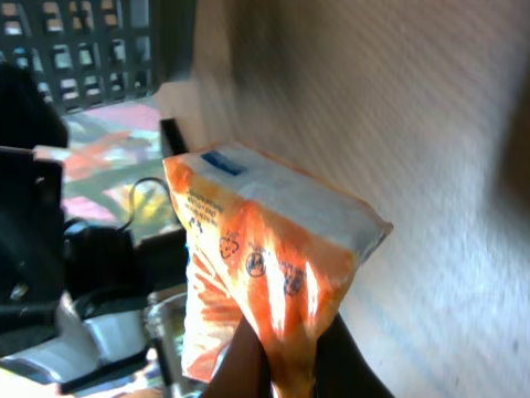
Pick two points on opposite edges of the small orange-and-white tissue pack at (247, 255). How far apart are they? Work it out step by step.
Real span ≈ 7.2 cm
Edges: (188, 376), (292, 166)
Span in the image = √((292 − 188)² + (376 − 166)²) = 234 px
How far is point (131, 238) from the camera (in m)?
0.40
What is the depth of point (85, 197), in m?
1.07
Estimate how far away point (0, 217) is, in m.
0.18
